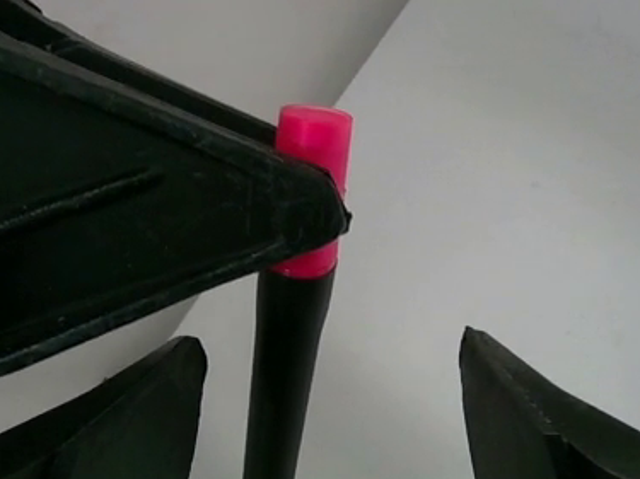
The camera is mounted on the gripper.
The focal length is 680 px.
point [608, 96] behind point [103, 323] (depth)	35.3 cm
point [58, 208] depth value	12.3 cm
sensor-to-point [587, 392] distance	41.0 cm
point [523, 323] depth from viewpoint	45.6 cm
